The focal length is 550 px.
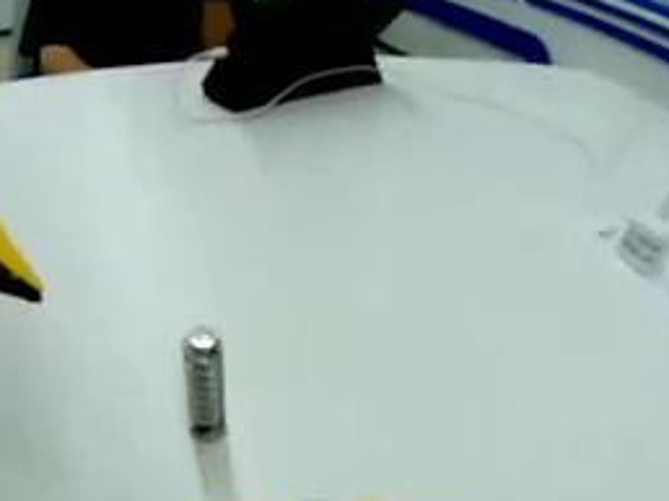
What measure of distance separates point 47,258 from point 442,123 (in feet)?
1.370

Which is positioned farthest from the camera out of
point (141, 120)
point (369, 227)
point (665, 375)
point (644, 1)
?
point (644, 1)

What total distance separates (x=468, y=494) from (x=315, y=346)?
10.8 cm

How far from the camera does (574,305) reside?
1.078 ft

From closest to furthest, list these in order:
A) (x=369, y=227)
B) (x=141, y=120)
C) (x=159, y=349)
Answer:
(x=159, y=349) < (x=369, y=227) < (x=141, y=120)

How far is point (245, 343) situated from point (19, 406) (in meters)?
0.117

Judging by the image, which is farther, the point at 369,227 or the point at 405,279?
the point at 369,227

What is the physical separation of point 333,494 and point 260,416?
0.164 feet

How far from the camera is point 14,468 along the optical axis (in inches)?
7.35

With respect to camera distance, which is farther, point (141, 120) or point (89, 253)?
point (141, 120)

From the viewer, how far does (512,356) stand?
283 millimetres

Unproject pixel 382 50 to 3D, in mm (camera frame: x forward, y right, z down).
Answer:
(3730, 350, -1432)

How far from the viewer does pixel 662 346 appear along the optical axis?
0.993 feet

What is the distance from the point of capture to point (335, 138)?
496 millimetres

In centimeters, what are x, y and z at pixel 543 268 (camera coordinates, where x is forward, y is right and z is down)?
(35.9, 14.4, 1.3)

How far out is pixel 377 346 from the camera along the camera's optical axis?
11.03 inches

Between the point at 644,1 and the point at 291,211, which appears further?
the point at 644,1

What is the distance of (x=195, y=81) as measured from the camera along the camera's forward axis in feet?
1.970

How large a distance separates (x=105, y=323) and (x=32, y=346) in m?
0.041

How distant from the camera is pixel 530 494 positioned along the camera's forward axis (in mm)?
211

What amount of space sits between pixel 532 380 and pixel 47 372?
9.66 inches

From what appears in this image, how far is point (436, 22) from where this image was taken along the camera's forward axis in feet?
10.507

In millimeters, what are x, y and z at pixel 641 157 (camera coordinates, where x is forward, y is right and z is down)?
(594, 381, -115)
